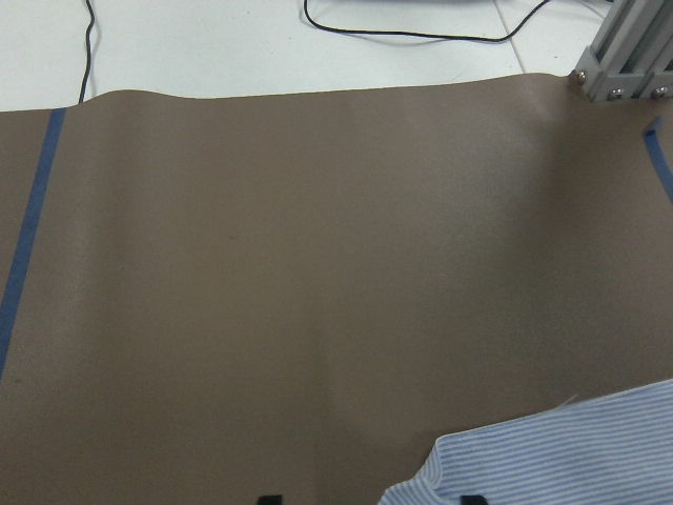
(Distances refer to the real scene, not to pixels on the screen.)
Pixel 306,242 lies at a distance from pixel 22,343 of about 159 mm.
The distance between the lens and pixel 127,411 is 237 mm.
The distance separating pixel 19,463 and pixel 333,55 is roughly 460 mm.
The distance from the camera to pixel 306,242 is 287 mm.
In camera coordinates, pixel 333,55 has a depth of 530 mm.
Ranking pixel 627,338 and pixel 666,488 by depth, the farther comes out as pixel 627,338.
Pixel 666,488 and pixel 127,411 are 254 mm apart.
Pixel 22,343 lies at roughly 254 mm from the camera.
